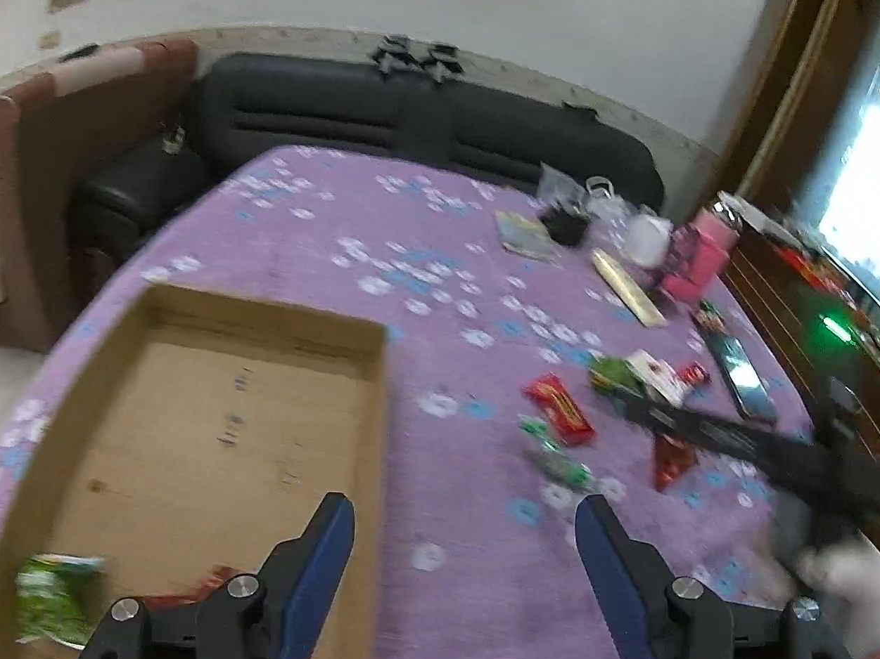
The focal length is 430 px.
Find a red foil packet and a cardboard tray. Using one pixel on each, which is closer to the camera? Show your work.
Red foil packet: at (547, 390), depth ≈ 35.0 cm
Cardboard tray: at (195, 444), depth ≈ 22.8 cm
Comparison: 22.8 < 35.0
Answer: cardboard tray
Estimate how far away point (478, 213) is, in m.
0.598
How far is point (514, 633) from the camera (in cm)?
21.3
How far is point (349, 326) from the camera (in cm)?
30.2
